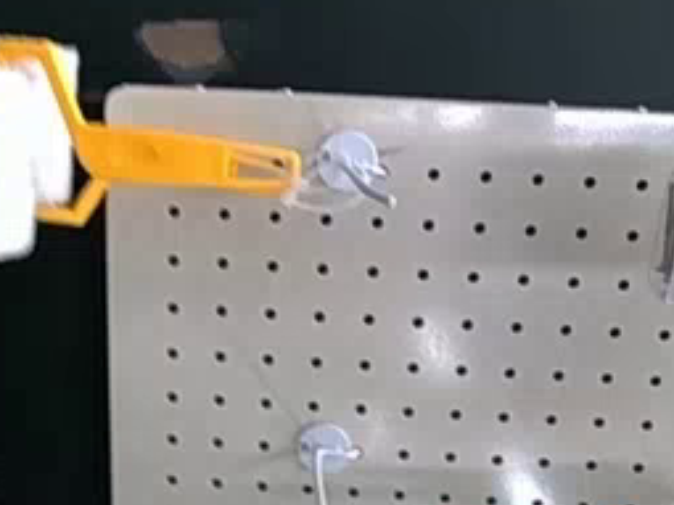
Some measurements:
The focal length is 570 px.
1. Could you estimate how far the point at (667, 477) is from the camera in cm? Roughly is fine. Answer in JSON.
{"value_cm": 38}
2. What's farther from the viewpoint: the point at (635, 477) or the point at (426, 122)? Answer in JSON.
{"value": "point at (635, 477)"}
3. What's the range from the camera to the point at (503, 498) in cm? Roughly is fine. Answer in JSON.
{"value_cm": 38}
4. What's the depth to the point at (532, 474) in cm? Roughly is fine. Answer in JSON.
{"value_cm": 37}
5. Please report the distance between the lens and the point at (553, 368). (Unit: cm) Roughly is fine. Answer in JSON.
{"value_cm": 36}
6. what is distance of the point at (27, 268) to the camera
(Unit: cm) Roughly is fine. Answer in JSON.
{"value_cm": 34}
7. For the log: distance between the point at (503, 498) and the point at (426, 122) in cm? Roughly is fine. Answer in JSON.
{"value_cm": 24}
